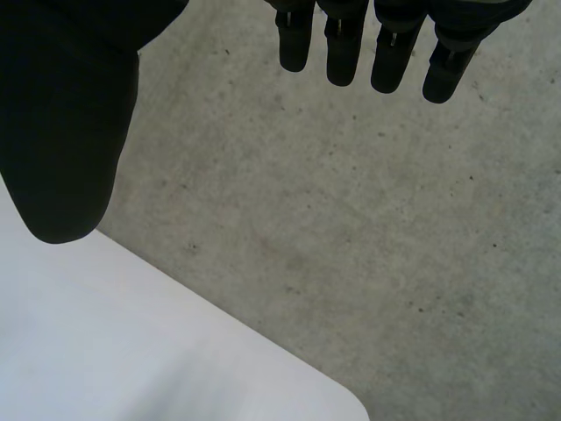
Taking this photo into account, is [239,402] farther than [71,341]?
Yes

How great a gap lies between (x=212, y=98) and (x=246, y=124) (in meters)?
0.081

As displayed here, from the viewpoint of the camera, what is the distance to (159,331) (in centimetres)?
49.8

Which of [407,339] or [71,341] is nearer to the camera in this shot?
[71,341]

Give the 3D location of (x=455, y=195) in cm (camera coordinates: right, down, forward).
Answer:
(32.6, -2.3, 63.0)

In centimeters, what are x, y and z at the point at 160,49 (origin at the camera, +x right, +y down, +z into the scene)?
(-21.9, -29.7, 64.5)

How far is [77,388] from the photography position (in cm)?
34.0

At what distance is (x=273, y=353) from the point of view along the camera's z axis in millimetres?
635

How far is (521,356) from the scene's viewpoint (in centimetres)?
64.8

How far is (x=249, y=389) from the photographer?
494 mm

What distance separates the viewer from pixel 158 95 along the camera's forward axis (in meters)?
0.654

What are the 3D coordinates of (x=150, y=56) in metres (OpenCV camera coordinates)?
(-0.240, -0.285, 0.648)

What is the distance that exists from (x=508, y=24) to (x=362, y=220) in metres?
0.427

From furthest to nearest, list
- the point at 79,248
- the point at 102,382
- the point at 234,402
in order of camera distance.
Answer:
the point at 79,248
the point at 234,402
the point at 102,382

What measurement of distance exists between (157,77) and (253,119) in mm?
201

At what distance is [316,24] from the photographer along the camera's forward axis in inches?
24.46

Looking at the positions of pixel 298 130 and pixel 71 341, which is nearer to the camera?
pixel 71 341

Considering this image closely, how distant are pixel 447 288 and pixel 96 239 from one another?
0.666 meters

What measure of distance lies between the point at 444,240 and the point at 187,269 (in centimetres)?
49.4

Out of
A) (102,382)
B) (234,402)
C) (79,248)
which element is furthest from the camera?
(79,248)

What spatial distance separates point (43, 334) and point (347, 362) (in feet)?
1.709

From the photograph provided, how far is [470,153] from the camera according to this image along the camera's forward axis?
2.040 ft

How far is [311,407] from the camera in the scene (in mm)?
543
